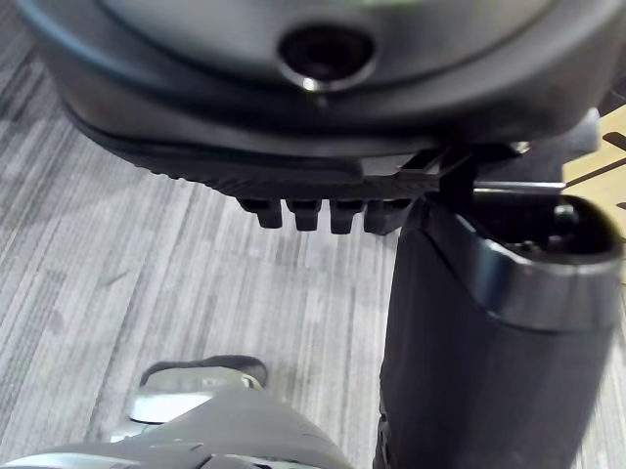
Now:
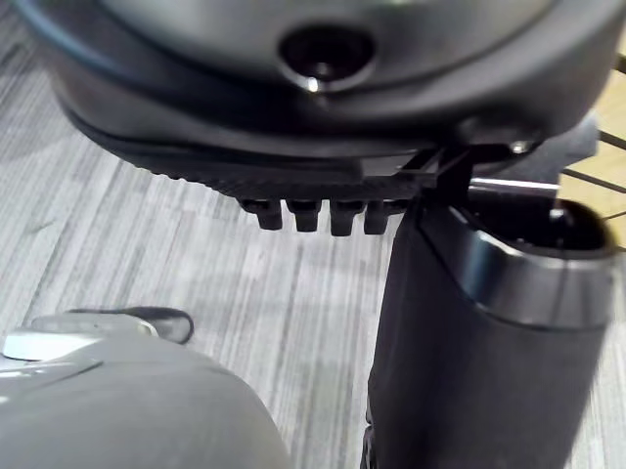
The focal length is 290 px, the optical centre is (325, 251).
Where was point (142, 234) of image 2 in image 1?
[213, 282]
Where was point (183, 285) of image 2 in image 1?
[254, 332]
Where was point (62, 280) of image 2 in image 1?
[138, 332]
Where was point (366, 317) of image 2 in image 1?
hidden
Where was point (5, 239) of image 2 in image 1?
[76, 291]
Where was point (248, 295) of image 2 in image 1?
[313, 339]
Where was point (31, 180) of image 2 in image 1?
[100, 230]
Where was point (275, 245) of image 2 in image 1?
[331, 288]
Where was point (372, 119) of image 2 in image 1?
on the gripper
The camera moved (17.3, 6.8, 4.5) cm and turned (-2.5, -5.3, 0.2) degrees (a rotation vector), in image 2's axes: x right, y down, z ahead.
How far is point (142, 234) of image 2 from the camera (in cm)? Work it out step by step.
Same point in image 1: (213, 282)
Lens distortion: small
With the camera's turn undone = (213, 282) rotated by (2.5, 5.3, -0.2) degrees = (243, 269)
Disparity in x = 243 - 142 = 101 px
Pixels from centre = 243 - 325 = -82 px
Depth = (focal length · move right - pixels from centre · move ahead) / disparity = (290 · 17.3 - (-82) · 4.5) / 101 = (5017 - (-369)) / 101 = 5386 / 101 = 53.3 cm
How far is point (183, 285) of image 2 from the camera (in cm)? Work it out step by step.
Same point in image 1: (254, 332)
Lens distortion: small
With the camera's turn undone = (254, 332) rotated by (2.5, 5.3, -0.2) degrees = (283, 317)
Disparity in x = 283 - 183 = 100 px
Pixels from centre = 283 - 325 = -42 px
Depth = (focal length · move right - pixels from centre · move ahead) / disparity = (290 · 17.3 - (-42) · 4.5) / 100 = (5017 - (-189)) / 100 = 5206 / 100 = 52.1 cm
